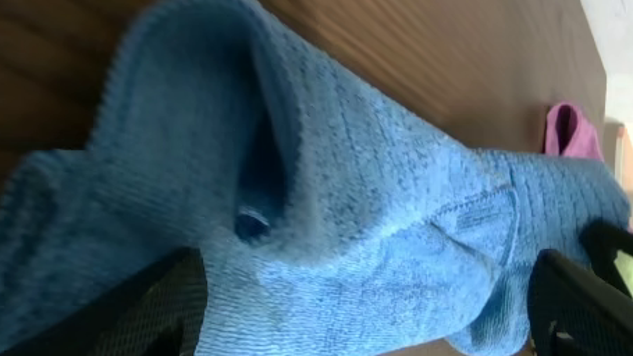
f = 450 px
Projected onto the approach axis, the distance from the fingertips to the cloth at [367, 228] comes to 3.0 centimeters.
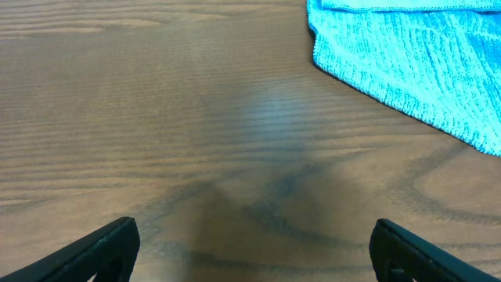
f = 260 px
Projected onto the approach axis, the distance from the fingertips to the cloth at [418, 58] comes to 19.4 centimeters.
